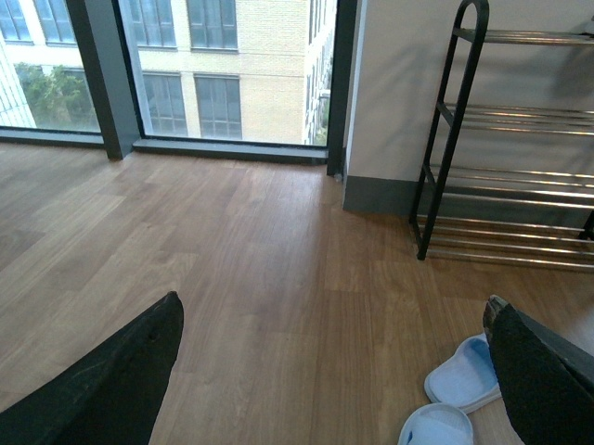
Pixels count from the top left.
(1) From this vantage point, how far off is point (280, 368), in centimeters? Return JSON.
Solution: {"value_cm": 68.0}
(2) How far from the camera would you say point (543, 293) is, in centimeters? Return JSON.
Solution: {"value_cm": 84.5}
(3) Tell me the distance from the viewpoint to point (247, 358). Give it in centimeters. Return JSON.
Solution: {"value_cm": 69.6}
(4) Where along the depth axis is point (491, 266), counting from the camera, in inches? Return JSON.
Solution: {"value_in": 36.6}
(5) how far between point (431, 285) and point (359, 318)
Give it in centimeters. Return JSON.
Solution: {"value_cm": 21.2}
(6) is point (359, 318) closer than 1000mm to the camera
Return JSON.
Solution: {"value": true}
